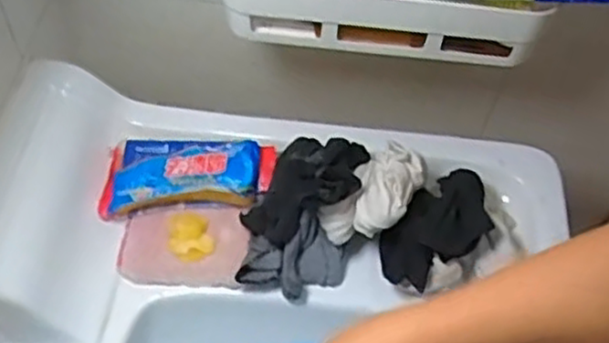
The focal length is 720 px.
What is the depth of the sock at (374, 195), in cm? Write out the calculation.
Endpoints: (419, 155), (331, 243)
Actual span ~ 10.2 cm
Span in pixels = sqrt((419 - 331)**2 + (243 - 155)**2) = 124 px
Depth = focal length * actual span / span in pixels = 720 * 10.2 / 124 = 59.2 cm
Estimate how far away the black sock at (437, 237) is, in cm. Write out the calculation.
Endpoints: (382, 272), (484, 188)
Actual span ~ 10.9 cm
Span in pixels = sqrt((484 - 382)**2 + (272 - 188)**2) = 132 px
Depth = focal length * actual span / span in pixels = 720 * 10.9 / 132 = 59.5 cm
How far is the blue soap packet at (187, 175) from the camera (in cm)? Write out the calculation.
Endpoints: (105, 179), (271, 179)
Actual span ~ 14.3 cm
Span in pixels = 271 - 105 = 166 px
Depth = focal length * actual span / span in pixels = 720 * 14.3 / 166 = 62.0 cm
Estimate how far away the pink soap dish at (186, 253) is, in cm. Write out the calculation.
Endpoints: (119, 244), (247, 248)
Actual span ~ 10.8 cm
Span in pixels = sqrt((247 - 119)**2 + (248 - 244)**2) = 128 px
Depth = focal length * actual span / span in pixels = 720 * 10.8 / 128 = 60.8 cm
